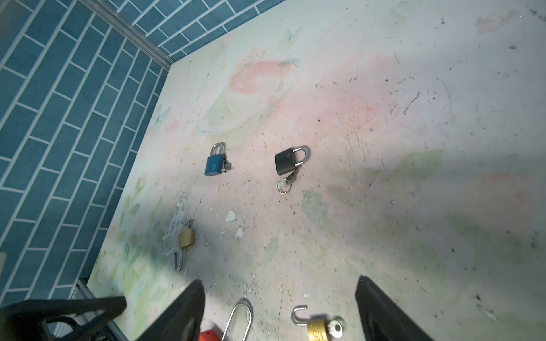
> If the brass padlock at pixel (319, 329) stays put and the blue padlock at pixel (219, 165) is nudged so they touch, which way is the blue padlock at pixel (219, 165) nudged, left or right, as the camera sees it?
Right
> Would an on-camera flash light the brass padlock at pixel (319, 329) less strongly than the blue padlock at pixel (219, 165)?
No
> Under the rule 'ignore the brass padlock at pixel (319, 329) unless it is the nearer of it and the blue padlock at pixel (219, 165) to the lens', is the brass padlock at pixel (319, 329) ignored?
No
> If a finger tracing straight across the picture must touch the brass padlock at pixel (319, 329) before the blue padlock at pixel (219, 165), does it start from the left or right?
Right
